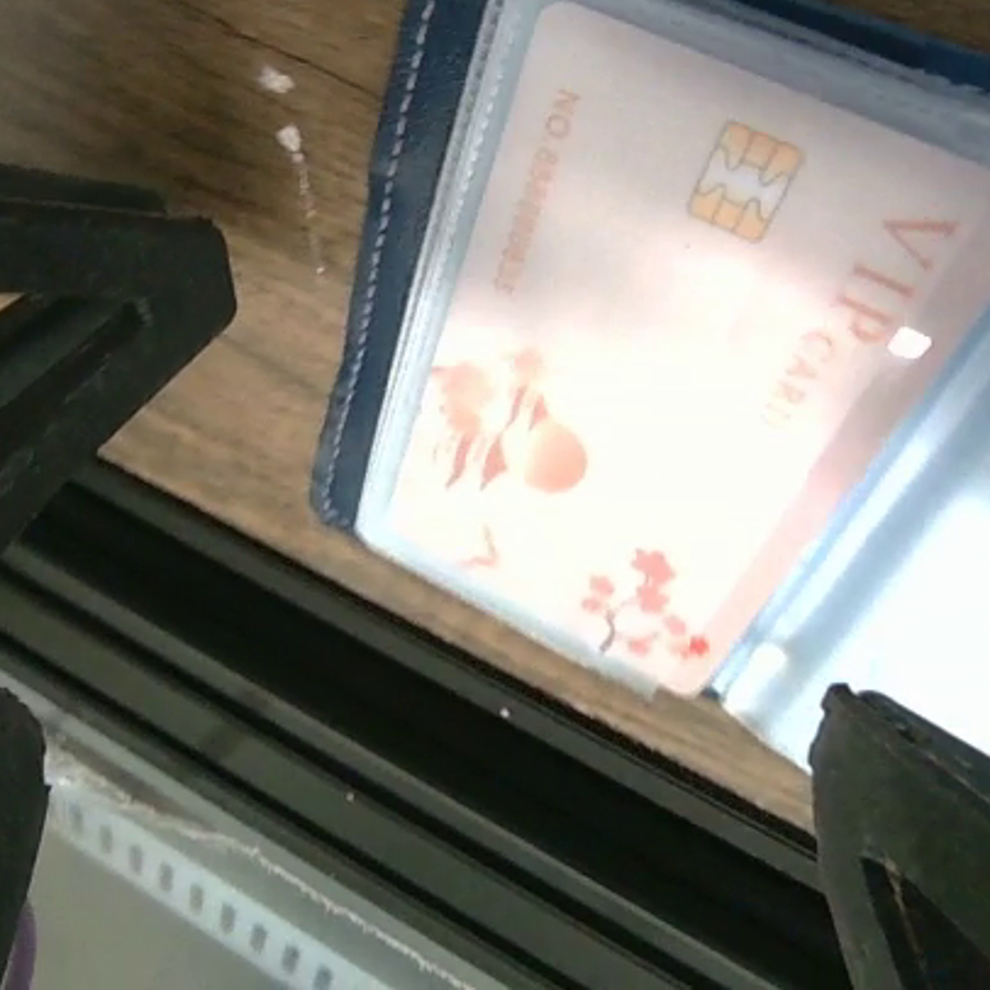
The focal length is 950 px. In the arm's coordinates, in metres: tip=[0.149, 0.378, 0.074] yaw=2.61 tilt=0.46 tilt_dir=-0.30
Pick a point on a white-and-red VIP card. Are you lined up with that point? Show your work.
White-and-red VIP card: at (664, 357)
Going straight down, the gripper lands at: (579, 492)
Gap right in the picture ≈ 0.009 m
Gap up in the picture ≈ 0.024 m
Picture right, in the arm's axes = (cos(yaw), sin(yaw)) = (cos(2.61), sin(2.61)) = (-0.862, 0.507)
Picture up, in the arm's axes = (-sin(yaw), cos(yaw)) = (-0.507, -0.862)
Move = gap right × picture right + gap up × picture up = 0.009 × (-0.862, 0.507) + 0.024 × (-0.507, -0.862) = (-0.020, -0.016) m
New position = tip + move = (0.149, 0.378) + (-0.020, -0.016) = (0.129, 0.362) m
Length of the move = √((-0.020)² + (-0.016)²) = 0.026 m
Lined up (within 0.02 m)? 0.026 ≥ 0.02, so no
